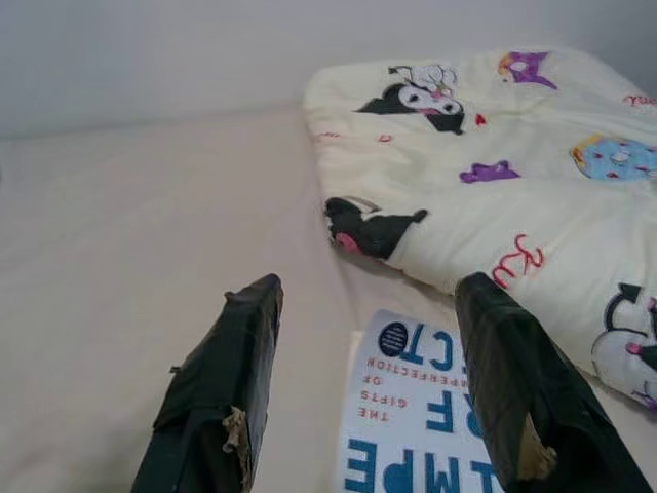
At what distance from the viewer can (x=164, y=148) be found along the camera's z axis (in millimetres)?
851

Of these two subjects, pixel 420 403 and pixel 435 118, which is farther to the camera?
pixel 435 118

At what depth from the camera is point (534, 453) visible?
2.64 inches

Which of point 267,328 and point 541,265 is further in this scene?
point 541,265

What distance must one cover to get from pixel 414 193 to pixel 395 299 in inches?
5.90

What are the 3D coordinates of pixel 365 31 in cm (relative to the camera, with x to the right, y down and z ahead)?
(7.8, -43.6, 85.4)

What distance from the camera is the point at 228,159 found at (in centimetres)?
79.3

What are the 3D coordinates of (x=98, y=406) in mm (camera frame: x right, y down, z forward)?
(-244, 173, 441)

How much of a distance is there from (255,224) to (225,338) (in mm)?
570

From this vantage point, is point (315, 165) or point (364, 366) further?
point (315, 165)

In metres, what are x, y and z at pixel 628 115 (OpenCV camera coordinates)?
(0.508, -0.216, 0.701)

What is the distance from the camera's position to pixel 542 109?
0.741m

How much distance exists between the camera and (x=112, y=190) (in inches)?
30.41

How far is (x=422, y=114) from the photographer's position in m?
0.723

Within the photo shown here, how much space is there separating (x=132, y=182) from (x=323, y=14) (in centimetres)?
49.9

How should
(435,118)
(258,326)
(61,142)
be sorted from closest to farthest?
(258,326), (435,118), (61,142)

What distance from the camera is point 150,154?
840mm

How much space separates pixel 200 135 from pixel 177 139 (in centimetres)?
5.0

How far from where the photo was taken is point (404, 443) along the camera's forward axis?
36.3 cm

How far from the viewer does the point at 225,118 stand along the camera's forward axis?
92.2 centimetres

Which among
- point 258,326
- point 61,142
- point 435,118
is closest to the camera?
point 258,326

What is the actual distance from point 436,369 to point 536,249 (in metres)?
0.154

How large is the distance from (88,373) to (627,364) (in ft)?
1.786
